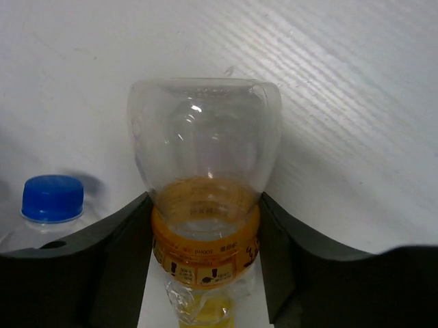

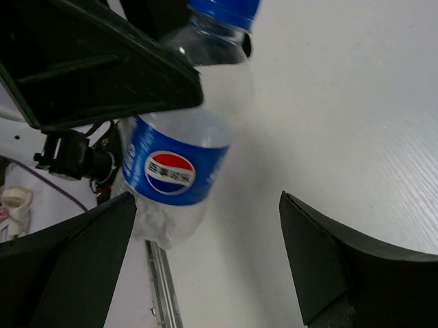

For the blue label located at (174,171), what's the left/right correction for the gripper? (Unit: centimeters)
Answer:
1.7 cm to the left.
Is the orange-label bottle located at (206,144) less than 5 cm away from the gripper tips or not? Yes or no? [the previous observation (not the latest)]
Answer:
Yes.
